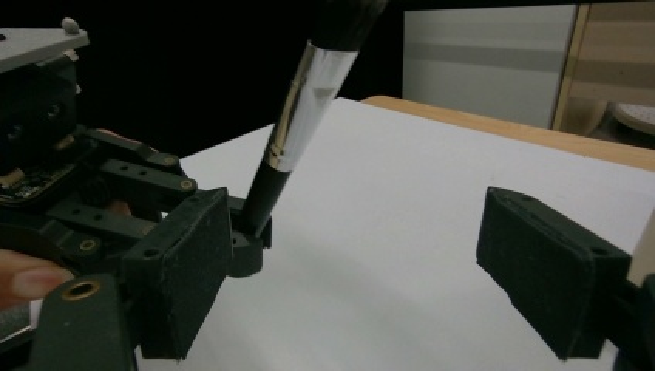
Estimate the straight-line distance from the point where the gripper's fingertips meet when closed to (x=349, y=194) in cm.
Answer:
24.6

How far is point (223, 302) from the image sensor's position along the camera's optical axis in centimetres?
25.4

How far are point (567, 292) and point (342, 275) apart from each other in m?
0.20

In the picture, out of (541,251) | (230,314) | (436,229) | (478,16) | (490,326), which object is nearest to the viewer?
(541,251)

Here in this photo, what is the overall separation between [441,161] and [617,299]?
0.34 m

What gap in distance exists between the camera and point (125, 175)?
0.534 ft

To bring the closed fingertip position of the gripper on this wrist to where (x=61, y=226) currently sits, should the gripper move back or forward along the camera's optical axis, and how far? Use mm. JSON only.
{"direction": "forward", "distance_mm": 22}

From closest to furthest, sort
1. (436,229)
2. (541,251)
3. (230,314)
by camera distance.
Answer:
(541,251) → (230,314) → (436,229)

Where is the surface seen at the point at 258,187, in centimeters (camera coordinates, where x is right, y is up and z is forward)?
(-2.5, -0.1, 12.2)

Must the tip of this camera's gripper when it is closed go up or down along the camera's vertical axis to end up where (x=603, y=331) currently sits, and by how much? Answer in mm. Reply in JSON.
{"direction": "down", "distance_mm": 22}

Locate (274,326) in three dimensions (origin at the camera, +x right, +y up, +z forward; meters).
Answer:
(-0.036, -0.097, 0.230)

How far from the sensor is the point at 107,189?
0.551 feet

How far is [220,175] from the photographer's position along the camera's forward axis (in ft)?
1.42

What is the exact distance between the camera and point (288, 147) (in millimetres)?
106

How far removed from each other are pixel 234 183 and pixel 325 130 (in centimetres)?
17.4

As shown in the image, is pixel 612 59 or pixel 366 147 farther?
pixel 612 59

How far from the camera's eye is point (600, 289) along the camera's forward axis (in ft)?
0.21

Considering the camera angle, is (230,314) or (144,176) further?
(230,314)

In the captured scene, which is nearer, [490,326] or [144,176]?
[144,176]

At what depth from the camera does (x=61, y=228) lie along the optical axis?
134 mm

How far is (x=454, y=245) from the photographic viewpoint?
0.893ft

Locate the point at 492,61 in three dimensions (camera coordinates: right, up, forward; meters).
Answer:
(0.686, 0.516, 1.388)

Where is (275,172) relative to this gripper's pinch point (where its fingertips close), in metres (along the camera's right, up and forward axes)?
(-0.026, 0.011, 0.002)

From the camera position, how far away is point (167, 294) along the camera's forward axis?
0.212 ft

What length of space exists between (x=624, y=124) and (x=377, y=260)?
6.138 feet

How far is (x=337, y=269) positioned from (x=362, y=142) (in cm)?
23.4

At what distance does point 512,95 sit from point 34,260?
1.58m
